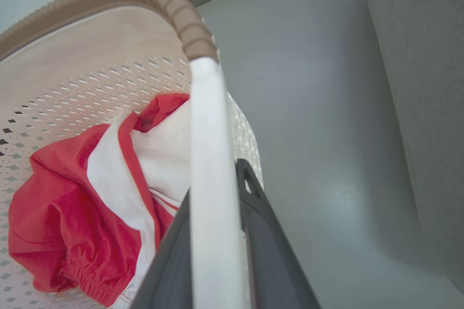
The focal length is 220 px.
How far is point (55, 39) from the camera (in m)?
0.133
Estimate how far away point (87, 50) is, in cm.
14.7
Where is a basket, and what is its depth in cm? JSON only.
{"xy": [114, 47], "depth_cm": 14.6}
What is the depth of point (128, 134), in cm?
18.4
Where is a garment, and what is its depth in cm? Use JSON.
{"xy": [98, 199], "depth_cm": 18.4}
